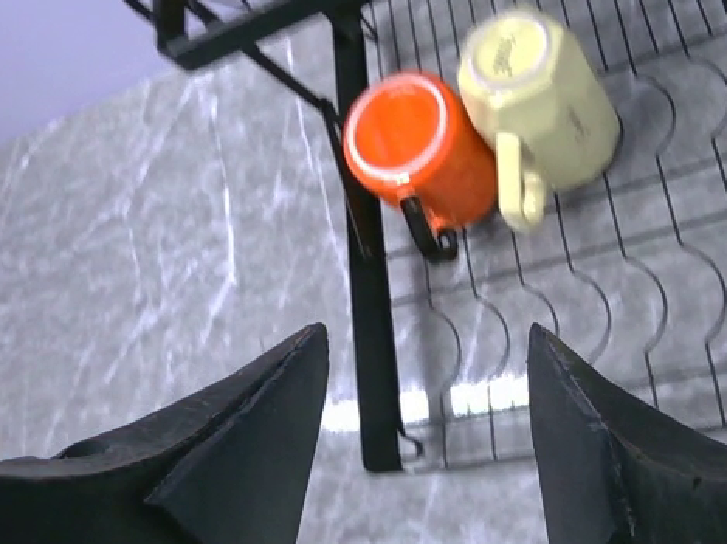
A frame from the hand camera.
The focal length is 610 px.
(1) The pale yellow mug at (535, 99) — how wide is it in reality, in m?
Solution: About 0.074 m.
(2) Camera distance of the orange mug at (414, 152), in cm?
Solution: The orange mug at (414, 152) sits about 37.5 cm away.
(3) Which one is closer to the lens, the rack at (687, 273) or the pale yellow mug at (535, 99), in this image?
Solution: Looks like the pale yellow mug.
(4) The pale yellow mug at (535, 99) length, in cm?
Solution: 12.2 cm.
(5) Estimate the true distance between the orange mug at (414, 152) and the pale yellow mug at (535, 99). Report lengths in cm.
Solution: My estimate is 8.4 cm.
